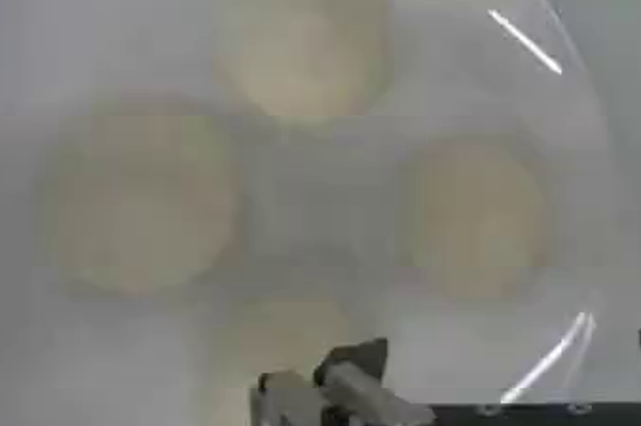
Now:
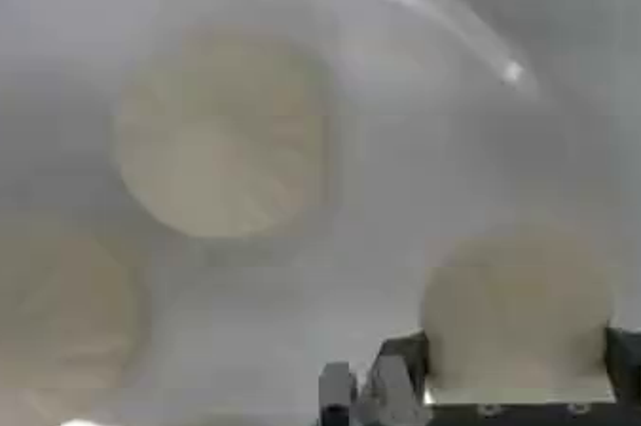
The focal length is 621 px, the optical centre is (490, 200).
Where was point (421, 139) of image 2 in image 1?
[424, 61]
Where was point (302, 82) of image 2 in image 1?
[338, 15]
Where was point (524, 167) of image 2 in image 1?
[496, 84]
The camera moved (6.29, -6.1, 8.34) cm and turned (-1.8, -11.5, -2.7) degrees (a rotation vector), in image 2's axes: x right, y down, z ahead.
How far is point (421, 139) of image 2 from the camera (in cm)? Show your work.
Match in image 1: (424, 61)
Lens distortion: small
Corrected for the turn = (424, 61) rotated by (1.8, 11.5, 2.7) degrees = (556, 40)
Parallax in x = 556 − 421 = 135 px
Pixels from centre = 556 − 490 = 66 px
Depth = (focal length × move right − pixels from centre × move ahead) / parallax = (621 × 6.29 − 66 × 8.34) / 135 = (3906.09 − 550.44) / 135 = 3355.65 / 135 = 24.9 cm
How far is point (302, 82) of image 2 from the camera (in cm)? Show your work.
Match in image 1: (338, 15)
Lens distortion: small
Corrected for the turn = (338, 15) rotated by (1.8, 11.5, 2.7) degrees = (474, -5)
Parallax in x = 474 − 302 = 172 px
Pixels from centre = 474 − 490 = -16 px
Depth = (focal length × move right − pixels from centre × move ahead) / parallax = (621 × 6.29 − (-16) × 8.34) / 172 = (3906.09 − (-133.44)) / 172 = 4039.53 / 172 = 23.5 cm
